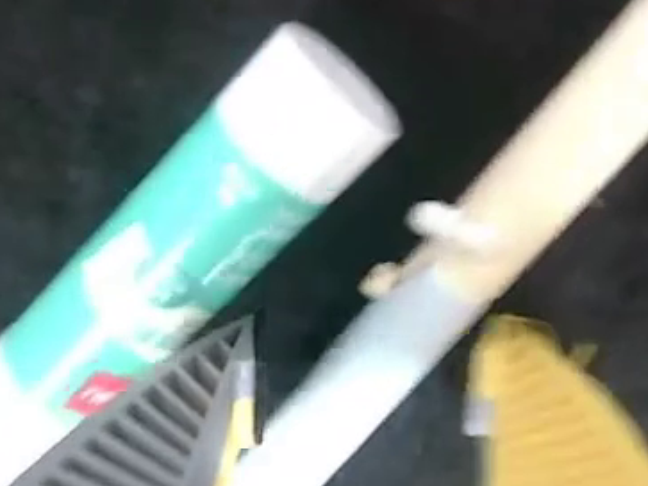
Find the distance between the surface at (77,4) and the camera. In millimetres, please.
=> 135 millimetres.
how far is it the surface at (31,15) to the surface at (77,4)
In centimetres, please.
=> 0.9 centimetres.
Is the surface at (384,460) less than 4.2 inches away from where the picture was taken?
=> No.
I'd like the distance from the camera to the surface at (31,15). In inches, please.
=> 5.4 inches.
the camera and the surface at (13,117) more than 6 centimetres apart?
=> Yes.
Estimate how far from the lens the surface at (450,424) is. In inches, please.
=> 6.4 inches.
